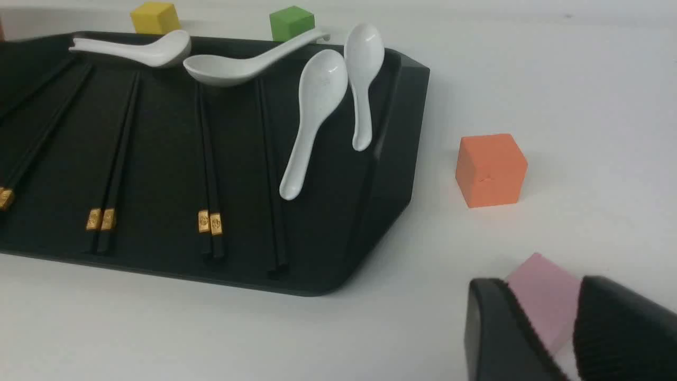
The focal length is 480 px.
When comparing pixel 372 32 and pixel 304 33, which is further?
pixel 304 33

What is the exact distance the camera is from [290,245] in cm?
29.7

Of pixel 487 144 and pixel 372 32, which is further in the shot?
pixel 372 32

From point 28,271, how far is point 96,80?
245 millimetres

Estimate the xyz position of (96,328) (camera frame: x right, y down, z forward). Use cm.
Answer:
(-13.8, 7.1, 26.5)

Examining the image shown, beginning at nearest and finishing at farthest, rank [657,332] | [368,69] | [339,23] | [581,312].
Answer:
1. [657,332]
2. [581,312]
3. [368,69]
4. [339,23]

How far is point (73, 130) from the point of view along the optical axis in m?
0.409

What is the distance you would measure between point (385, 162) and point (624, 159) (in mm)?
173

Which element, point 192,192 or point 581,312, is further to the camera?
point 192,192

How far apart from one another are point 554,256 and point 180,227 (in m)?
0.232

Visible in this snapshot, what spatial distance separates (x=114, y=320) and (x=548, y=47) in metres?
0.449

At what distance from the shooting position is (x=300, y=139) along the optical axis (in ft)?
1.169

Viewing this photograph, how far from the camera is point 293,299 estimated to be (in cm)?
27.0

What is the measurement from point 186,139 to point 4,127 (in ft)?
0.565

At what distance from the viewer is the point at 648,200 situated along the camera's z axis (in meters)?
0.311

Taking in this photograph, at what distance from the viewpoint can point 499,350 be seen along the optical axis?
85 mm

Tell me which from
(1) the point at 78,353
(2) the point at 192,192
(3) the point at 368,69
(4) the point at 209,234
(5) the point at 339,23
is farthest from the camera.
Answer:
(5) the point at 339,23

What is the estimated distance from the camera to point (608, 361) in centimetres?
9.5

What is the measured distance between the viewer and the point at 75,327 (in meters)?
0.266

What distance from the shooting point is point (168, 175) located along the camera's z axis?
0.355m

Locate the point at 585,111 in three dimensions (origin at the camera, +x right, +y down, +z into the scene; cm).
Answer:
(19.2, -7.1, 39.1)

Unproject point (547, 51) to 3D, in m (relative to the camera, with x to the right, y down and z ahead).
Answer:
(0.196, -0.146, 0.475)

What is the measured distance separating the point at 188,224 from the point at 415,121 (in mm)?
178
